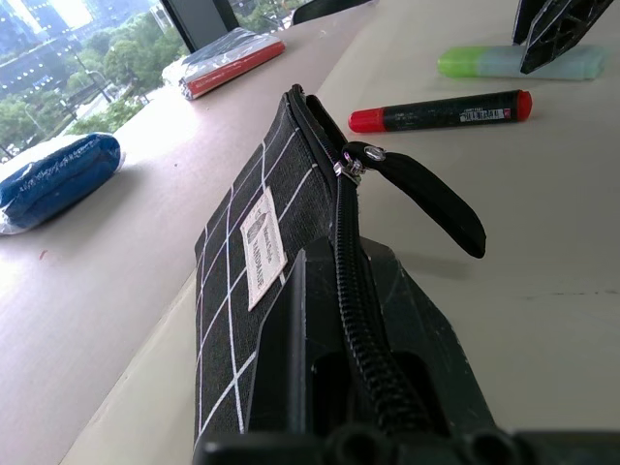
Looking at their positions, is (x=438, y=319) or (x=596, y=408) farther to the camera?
(x=596, y=408)

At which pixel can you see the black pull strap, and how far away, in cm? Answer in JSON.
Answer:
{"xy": [426, 199], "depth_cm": 11.6}

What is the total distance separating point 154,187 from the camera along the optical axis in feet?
1.24

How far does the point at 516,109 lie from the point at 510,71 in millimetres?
62

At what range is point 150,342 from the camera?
218mm

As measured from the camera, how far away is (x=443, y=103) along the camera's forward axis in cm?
24.3

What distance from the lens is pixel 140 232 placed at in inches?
12.47

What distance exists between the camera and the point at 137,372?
0.20 metres

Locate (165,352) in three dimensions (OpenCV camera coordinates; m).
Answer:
(-0.078, 0.062, 0.208)

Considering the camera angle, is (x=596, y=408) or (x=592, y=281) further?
(x=592, y=281)

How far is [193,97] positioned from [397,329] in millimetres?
559

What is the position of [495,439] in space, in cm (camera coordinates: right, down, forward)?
(2.3, 2.5, 4.8)

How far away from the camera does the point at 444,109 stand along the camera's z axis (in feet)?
0.79

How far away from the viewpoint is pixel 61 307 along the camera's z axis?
0.28m

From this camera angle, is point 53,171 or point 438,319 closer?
point 438,319

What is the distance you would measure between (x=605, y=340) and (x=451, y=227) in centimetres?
6.9

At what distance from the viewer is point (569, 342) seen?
0.438ft

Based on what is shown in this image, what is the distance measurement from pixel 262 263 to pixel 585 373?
0.12 m
